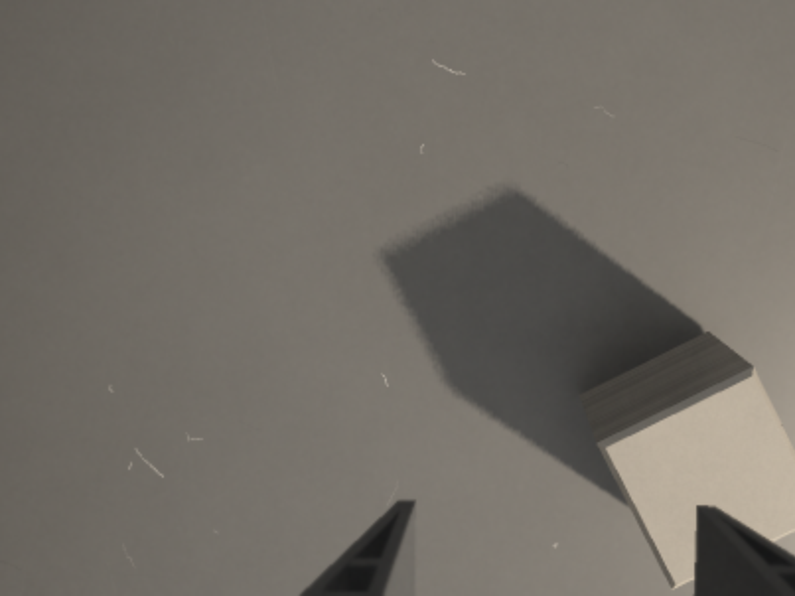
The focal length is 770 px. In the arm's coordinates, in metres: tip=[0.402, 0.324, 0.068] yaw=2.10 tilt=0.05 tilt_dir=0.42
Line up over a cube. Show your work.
Cube: pixel (699, 450)
Where the gripper would land: (524, 354)
Gap right in the picture ≈ 0.039 m
Gap up in the picture ≈ -0.012 m
Picture right, in the arm's axes = (cos(yaw), sin(yaw)) = (cos(2.10), sin(2.10)) = (-0.505, 0.863)
Picture up, in the arm's axes = (-sin(yaw), cos(yaw)) = (-0.863, -0.505)
Move = gap right × picture right + gap up × picture up = 0.039 × (-0.505, 0.863) + (-0.012) × (-0.863, -0.505) = (-0.009, 0.040) m
Target = tip + move = (0.402, 0.324) + (-0.009, 0.040) = (0.393, 0.364) m
Length of the move = √((-0.009)² + 0.040²) = 0.041 m
Already lined up (within 0.02 m)? 0.041 ≥ 0.02, so no
